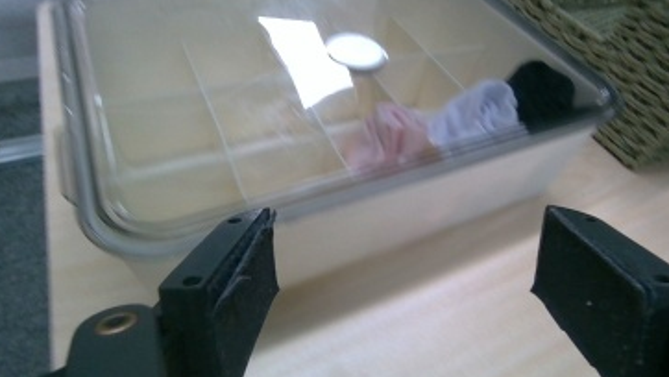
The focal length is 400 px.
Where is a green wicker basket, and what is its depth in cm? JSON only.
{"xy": [668, 37], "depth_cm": 29.0}
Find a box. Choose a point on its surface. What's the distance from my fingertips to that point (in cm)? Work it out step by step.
Where the fingertips would meet: pixel (402, 233), depth ≈ 11.4 cm
Box: pixel (217, 113), depth ≈ 26.2 cm
Ahead = object depth - fingertip depth = 26.2 - 11.4 = 14.8 cm
Right of the fingertips ≈ -10.9 cm
Down from the fingertips ≈ -6.9 cm
Total distance = √(ahead² + right² + down²) = √(14.8² + (-10.9)² + (-6.9)²) = 19.6 cm
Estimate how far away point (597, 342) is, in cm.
7.8
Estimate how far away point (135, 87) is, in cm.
26.8
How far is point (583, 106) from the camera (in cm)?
26.2
